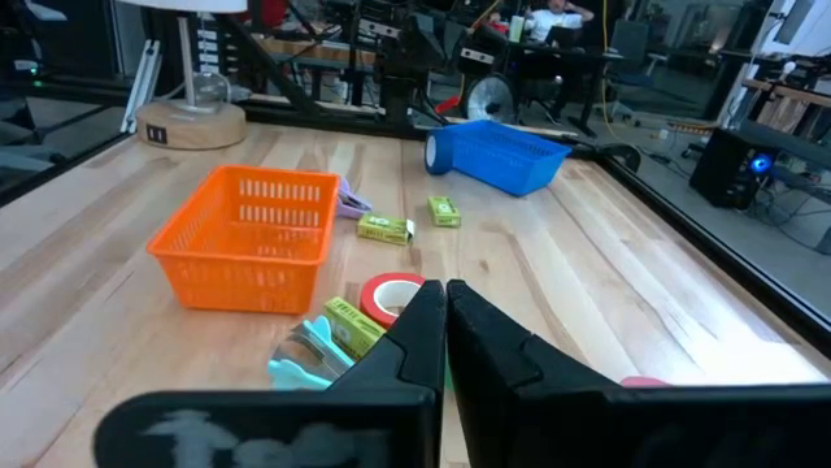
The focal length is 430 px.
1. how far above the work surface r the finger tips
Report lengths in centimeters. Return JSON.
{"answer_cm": 14.8}
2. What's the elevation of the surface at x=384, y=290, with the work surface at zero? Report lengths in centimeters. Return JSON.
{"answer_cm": 1.7}
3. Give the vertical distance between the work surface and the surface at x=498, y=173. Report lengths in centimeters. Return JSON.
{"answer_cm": 2.2}
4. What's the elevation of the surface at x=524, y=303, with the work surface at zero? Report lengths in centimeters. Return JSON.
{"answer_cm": 0.0}
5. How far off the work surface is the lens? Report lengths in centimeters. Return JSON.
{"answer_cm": 21.7}
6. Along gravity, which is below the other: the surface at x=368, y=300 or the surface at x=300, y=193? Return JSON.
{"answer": "surface at x=368, y=300"}
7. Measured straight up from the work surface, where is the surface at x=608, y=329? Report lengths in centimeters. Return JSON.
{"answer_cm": 0.0}
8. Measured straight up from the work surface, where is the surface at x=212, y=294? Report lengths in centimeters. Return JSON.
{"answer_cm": 1.7}
